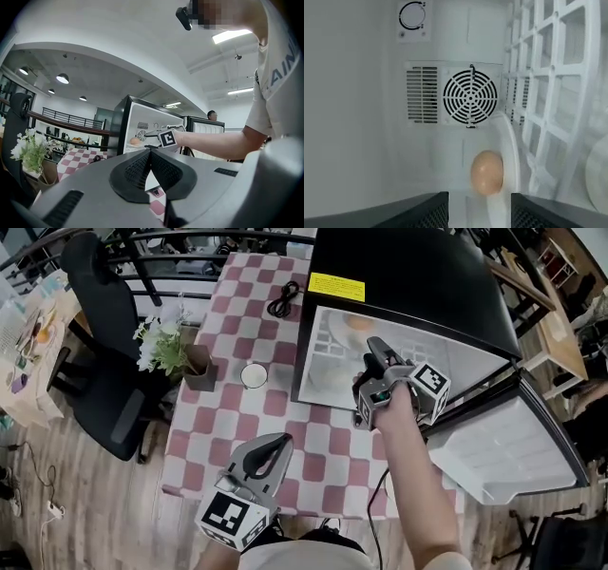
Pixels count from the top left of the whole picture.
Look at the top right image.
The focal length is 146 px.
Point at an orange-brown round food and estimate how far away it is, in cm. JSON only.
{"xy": [486, 171], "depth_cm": 14.6}
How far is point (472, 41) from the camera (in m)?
0.191
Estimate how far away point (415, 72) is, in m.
0.198
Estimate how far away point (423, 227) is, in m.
0.065
